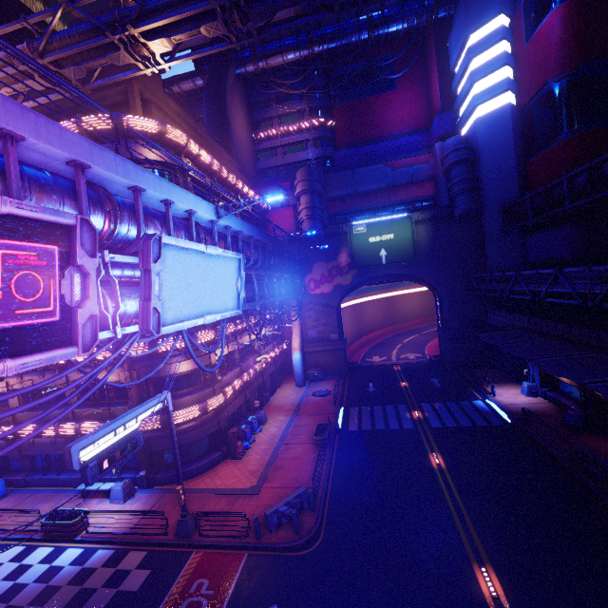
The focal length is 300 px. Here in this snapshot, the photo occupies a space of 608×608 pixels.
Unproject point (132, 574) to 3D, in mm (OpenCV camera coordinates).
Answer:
(-7624, 12016, 13516)

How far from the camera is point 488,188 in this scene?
33.2 m

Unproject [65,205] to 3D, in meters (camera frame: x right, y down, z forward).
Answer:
(-5.58, -2.29, 7.09)

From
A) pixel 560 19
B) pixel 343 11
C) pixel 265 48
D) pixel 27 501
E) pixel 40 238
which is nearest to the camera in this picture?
pixel 40 238

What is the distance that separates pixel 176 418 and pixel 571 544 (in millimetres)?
20166

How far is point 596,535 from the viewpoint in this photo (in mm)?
12523

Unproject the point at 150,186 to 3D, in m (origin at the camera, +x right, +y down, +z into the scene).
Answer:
(-4.90, -3.75, 9.71)

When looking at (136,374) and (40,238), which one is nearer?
(40,238)

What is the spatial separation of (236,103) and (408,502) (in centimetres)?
4930

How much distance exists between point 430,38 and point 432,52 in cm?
199

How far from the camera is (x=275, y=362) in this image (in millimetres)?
37125

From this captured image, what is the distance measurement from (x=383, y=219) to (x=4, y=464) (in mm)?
40590

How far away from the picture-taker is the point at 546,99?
26.7m

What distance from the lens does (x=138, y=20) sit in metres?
13.5

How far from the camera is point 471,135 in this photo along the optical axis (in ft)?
114

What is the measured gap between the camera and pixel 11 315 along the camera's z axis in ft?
18.0

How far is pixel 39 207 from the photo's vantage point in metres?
5.70

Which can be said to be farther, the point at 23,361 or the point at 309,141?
the point at 309,141

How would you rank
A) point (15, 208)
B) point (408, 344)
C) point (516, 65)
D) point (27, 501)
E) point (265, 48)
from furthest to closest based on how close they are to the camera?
point (408, 344) > point (265, 48) > point (516, 65) > point (27, 501) > point (15, 208)

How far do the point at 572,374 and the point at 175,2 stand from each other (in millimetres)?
24732

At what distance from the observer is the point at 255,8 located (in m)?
13.2

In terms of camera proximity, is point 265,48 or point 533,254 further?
point 265,48

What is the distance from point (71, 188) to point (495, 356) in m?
39.3
